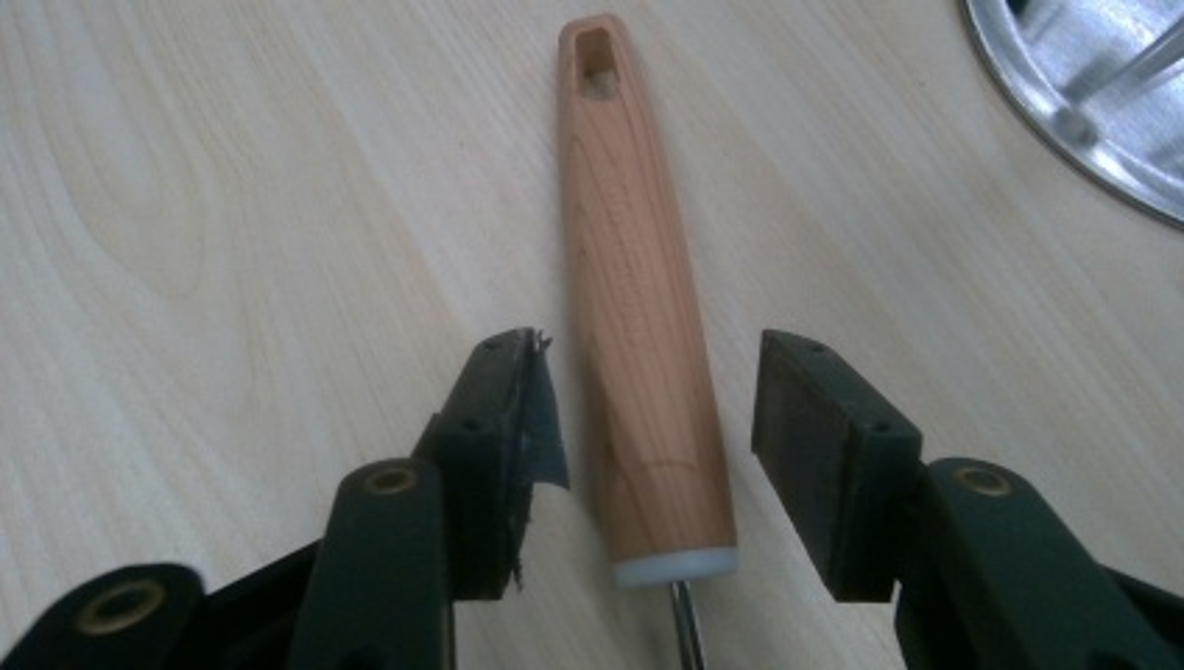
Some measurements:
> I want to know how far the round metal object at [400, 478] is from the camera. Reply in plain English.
It's 3.1 inches away.
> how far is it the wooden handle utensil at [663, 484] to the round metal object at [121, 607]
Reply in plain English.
It comes to 2.8 inches.
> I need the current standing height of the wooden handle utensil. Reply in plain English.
It's 0.9 inches tall.
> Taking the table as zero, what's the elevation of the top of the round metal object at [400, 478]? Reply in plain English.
Its top is 1.8 inches up.
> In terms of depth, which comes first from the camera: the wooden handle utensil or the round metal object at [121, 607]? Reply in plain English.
The round metal object, by the look of it.
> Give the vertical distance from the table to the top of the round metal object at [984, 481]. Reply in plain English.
Its top is 1.9 inches up.
